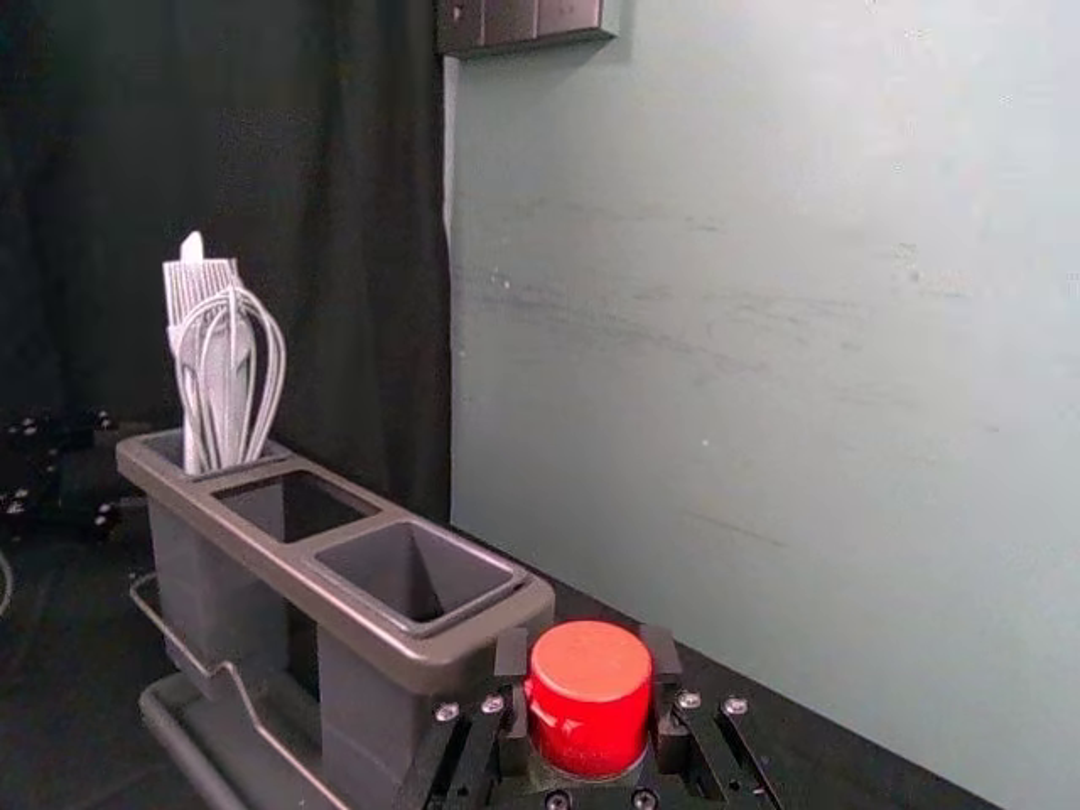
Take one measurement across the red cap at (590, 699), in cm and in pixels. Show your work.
Actual span ≈ 2.6 cm
Opposite edges: (527, 699), (652, 699)
Span in pixels = 652 − 527 = 125 px
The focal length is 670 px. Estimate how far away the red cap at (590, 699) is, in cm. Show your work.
Distance from the camera = focal length × actual span ÷ span in pixels = 670 × 2.6 ÷ 125 = 13.9 cm
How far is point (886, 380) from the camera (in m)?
0.613
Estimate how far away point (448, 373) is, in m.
0.993
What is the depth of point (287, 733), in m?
0.349
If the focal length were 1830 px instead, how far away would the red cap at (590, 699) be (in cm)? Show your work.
Distance from the camera = focal length × actual span ÷ span in pixels = 1830 × 2.6 ÷ 125 = 38.1 cm
